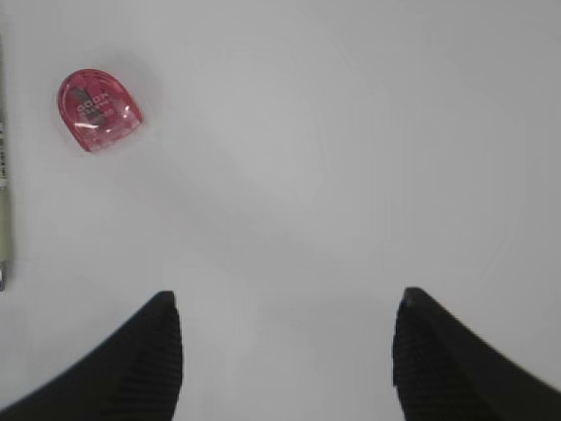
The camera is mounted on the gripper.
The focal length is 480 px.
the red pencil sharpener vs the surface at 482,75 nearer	red pencil sharpener
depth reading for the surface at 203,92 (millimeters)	295
